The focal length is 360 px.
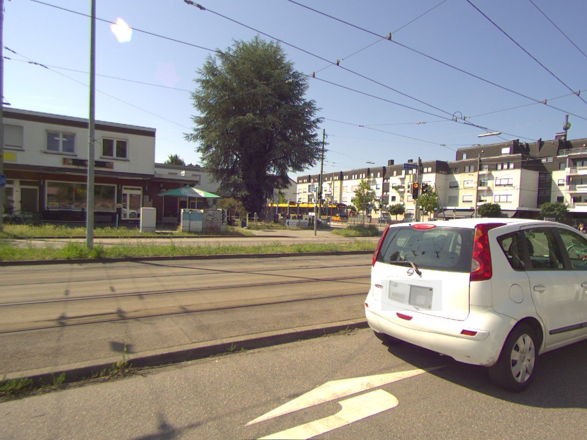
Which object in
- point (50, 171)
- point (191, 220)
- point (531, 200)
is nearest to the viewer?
point (191, 220)

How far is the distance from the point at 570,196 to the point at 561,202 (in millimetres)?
4013

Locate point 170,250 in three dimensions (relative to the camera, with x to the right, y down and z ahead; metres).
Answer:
(-3.71, 0.88, 10.76)

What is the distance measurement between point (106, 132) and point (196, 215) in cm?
917

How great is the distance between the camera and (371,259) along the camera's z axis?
4.31 m

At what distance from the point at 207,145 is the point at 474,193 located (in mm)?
46382

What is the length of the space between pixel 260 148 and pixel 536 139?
55755 mm

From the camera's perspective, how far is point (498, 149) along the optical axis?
225ft

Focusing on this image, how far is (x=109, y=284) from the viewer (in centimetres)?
672

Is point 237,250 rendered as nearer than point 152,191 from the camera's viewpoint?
Yes

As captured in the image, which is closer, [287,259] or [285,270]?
[285,270]

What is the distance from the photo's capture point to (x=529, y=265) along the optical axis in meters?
4.00

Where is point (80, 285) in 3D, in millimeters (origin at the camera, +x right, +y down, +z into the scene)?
(-3912, 1161, 6497)

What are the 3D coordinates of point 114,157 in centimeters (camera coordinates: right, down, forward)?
(-1262, -422, 2498)

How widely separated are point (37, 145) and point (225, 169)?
754 inches

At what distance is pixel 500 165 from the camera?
65.6m

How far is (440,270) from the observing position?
346 centimetres

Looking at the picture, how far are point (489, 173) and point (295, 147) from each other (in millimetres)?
48334

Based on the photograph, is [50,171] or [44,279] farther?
[50,171]

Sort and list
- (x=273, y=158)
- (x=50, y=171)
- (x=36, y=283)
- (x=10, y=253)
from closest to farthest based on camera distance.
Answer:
(x=36, y=283)
(x=10, y=253)
(x=50, y=171)
(x=273, y=158)

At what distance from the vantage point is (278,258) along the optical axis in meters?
11.5

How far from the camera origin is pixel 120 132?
25111 mm

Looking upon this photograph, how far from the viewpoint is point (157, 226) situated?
23.3m
